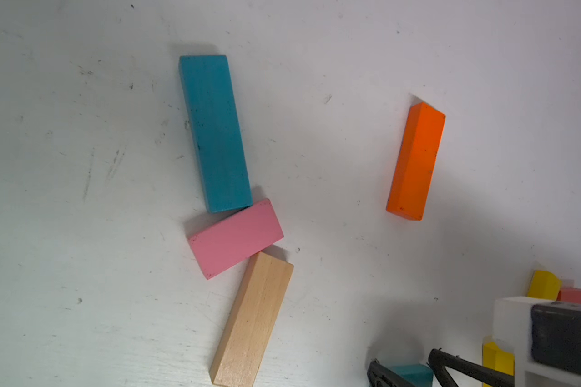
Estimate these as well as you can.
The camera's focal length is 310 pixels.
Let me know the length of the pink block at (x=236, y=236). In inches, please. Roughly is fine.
About 2 inches

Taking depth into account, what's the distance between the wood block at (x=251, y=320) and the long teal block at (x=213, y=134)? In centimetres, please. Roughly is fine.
About 12 centimetres

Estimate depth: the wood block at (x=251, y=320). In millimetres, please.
About 209 millimetres

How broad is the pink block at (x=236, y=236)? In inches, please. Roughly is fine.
About 1 inch

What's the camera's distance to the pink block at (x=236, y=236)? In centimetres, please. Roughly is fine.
About 20 centimetres

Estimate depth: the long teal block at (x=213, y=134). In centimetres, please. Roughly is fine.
About 19 centimetres

